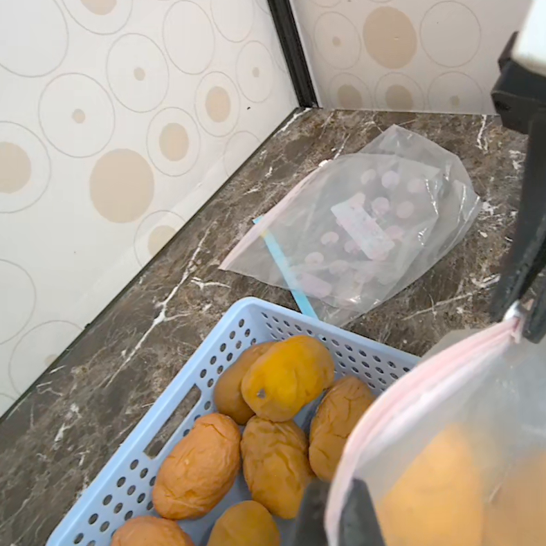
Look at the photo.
Could the robot's hand less easily wrap fully around the bag at column 378, row 212 than around the potato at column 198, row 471?
Yes

If a lid made to fit the bag at column 378, row 212 were put over the potato, would it be too small?
No

If the centre marker had to be moved to sit on the bag at column 378, row 212, should the marker go right or left?
Right

